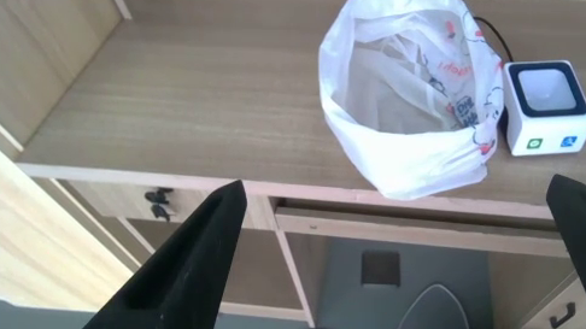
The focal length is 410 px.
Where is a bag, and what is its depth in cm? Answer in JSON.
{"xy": [412, 93], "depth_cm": 57.5}
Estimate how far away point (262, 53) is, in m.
0.641
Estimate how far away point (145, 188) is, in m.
0.545
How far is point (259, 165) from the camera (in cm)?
51.0
